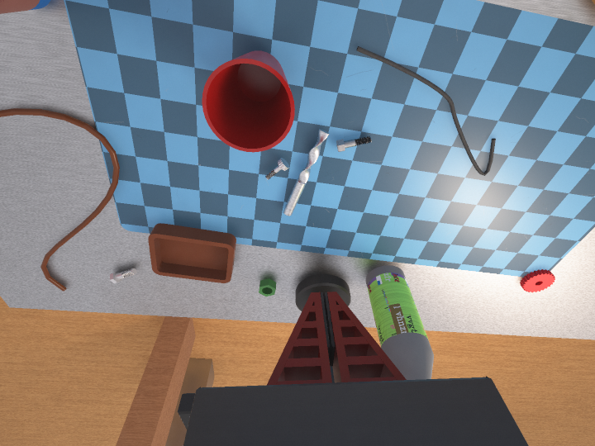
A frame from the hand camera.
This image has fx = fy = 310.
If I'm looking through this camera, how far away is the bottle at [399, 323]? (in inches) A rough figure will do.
15

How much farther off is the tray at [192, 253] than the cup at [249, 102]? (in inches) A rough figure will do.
6

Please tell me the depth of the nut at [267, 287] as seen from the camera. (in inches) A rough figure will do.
20

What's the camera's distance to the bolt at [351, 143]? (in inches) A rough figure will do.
13

